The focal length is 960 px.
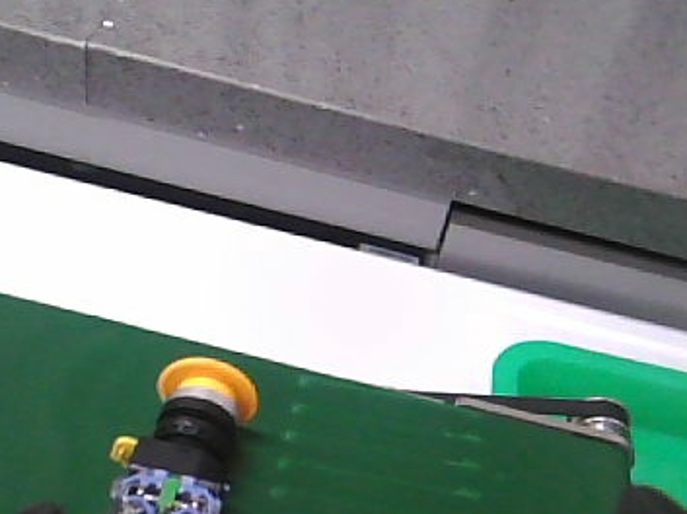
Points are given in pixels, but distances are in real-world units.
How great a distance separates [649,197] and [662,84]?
0.465ft

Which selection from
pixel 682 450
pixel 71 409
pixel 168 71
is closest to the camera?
pixel 71 409

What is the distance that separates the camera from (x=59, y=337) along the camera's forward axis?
39.6cm

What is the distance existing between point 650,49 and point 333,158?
0.890ft

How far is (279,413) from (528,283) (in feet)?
0.857

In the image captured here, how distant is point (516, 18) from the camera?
686 millimetres

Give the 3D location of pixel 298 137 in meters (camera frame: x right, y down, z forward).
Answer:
(-0.026, -0.068, 0.553)

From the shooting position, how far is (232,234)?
58.5 centimetres

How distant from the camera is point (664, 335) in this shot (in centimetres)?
58.5

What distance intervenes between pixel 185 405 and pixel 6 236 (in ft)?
0.812

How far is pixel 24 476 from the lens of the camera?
342 mm

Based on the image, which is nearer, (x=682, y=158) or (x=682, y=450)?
(x=682, y=450)

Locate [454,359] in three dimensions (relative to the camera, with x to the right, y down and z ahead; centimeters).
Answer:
(6.2, 5.7, 53.5)

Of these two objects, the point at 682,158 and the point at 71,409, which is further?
the point at 682,158

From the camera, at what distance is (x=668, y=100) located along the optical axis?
0.630 meters

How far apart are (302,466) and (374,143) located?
0.764 ft

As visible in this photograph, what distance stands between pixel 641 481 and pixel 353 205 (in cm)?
22.9

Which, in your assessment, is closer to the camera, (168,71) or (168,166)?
(168,71)

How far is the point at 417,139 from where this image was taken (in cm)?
54.1

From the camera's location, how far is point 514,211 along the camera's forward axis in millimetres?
558

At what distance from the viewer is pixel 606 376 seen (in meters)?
0.502

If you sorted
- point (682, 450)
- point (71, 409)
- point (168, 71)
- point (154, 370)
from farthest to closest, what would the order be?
point (168, 71)
point (682, 450)
point (154, 370)
point (71, 409)

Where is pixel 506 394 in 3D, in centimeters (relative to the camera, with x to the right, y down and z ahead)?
(8.1, 6.8, 47.4)
